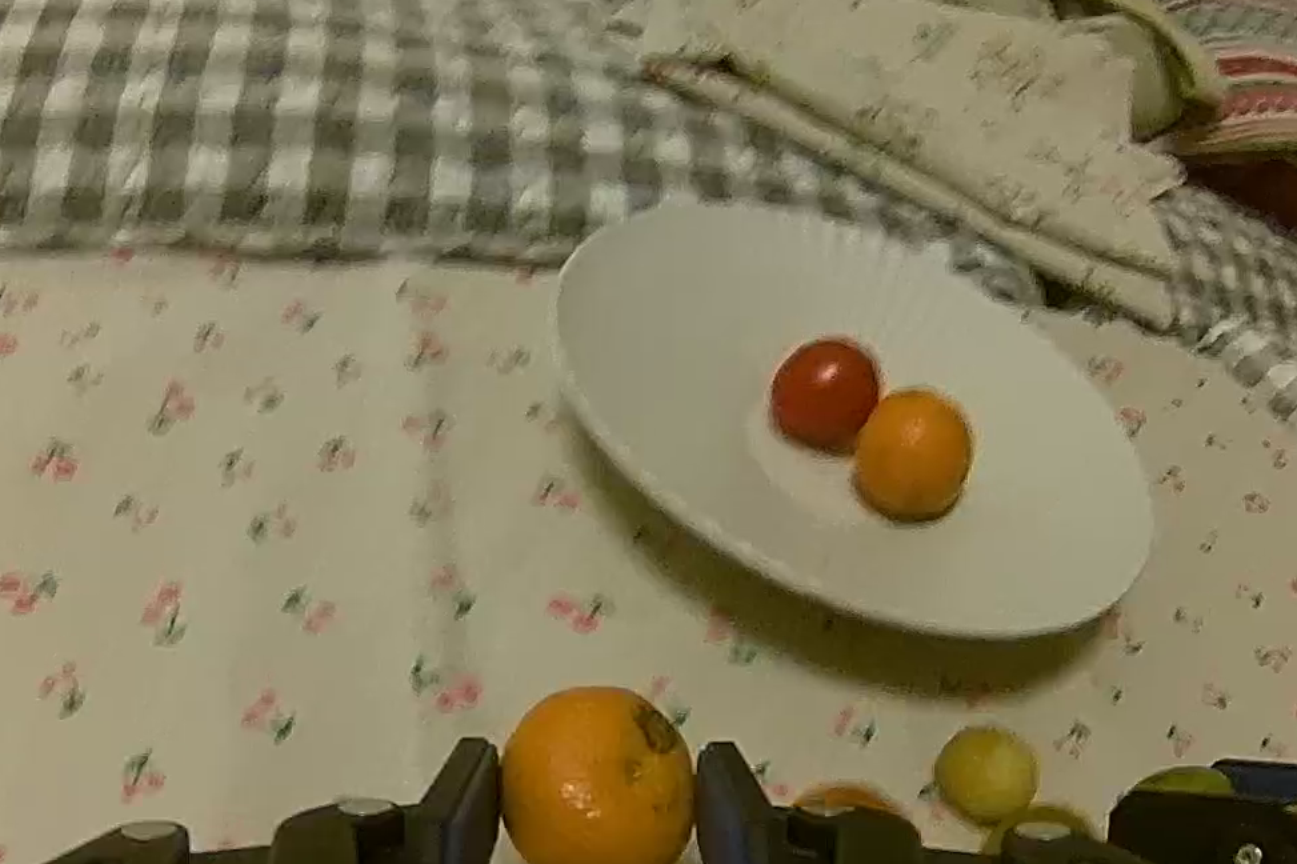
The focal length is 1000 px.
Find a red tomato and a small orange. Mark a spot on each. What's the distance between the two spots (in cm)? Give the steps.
Red tomato: pixel (824, 390), depth ≈ 31.9 cm
Small orange: pixel (911, 455), depth ≈ 30.3 cm
Gap in the image plane ≈ 3.3 cm
Depth gap = 31.9 − 30.3 = 1.6 cm
Distance = √(gap in the image plane² + depth gap²) = √(3.3² + 1.6²) = 3.7 cm
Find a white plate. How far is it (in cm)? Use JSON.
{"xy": [680, 422], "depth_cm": 31.2}
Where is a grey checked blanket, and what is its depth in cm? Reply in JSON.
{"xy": [77, 75], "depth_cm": 31.7}
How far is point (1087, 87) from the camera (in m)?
0.511
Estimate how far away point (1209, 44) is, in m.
0.523
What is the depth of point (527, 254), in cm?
36.5
